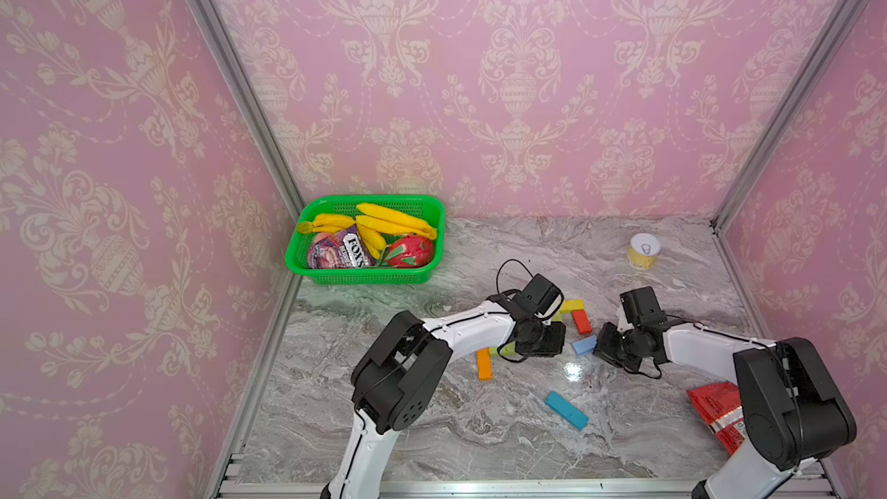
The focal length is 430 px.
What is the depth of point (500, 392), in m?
0.917
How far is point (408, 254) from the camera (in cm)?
105.9
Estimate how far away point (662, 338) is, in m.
0.699
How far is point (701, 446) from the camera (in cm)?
84.8
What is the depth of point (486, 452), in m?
0.842
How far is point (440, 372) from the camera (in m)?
0.546
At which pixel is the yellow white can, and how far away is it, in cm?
(643, 247), 109.9 cm
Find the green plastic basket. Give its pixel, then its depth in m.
(298, 252), 1.072 m
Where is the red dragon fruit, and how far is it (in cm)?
(407, 251), 105.2 cm
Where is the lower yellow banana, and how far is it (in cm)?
(374, 244), 111.3 cm
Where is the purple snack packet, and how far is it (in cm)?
(346, 250), 107.5 cm
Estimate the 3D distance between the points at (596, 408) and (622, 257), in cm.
43.1
